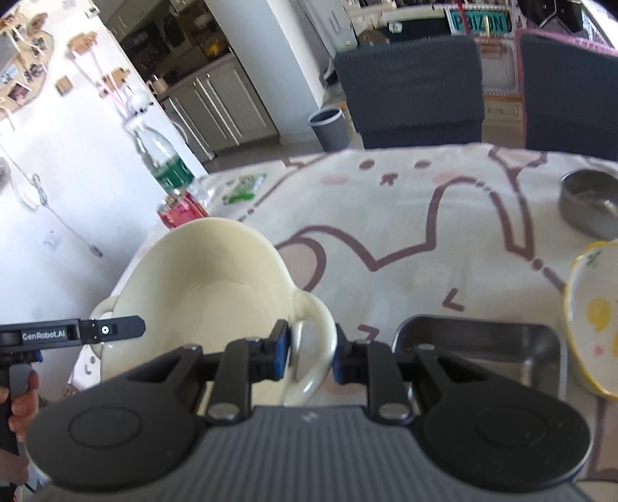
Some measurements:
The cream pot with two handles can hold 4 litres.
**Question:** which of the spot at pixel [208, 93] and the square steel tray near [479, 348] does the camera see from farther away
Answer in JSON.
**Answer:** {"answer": "spot at pixel [208, 93]"}

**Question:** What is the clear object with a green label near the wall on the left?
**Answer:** a plastic bottle

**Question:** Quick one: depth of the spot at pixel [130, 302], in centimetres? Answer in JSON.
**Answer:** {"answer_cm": 18.2}

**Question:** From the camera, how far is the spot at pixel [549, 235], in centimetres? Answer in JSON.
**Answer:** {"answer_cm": 23.6}

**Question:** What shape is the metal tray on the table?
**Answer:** rectangular with rounded corners

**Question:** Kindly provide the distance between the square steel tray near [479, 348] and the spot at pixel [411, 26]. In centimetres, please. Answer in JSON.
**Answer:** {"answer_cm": 183.1}

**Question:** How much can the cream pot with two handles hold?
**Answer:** The cream pot can hold 4 litres.

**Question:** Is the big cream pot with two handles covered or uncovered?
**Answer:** uncovered

